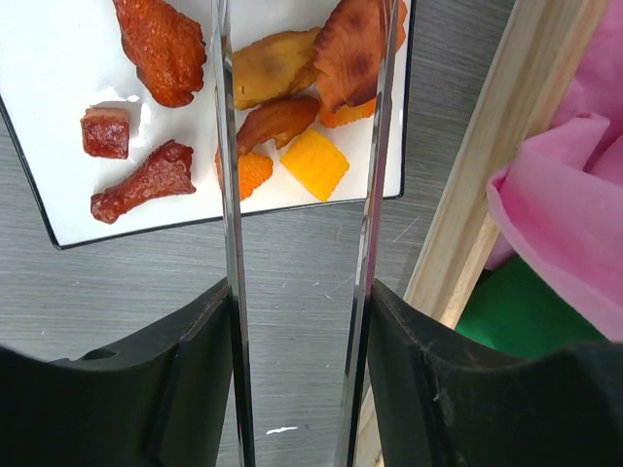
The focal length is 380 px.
Depth estimate for point <398, 151>, please.
Answer:
About 9.4 inches
Who's farther from the camera here, point <457, 108> or point <555, 141>?
Answer:
Point <457, 108>
Along the viewing direction, how far away is point <102, 188>?
Answer:
About 8.3 inches
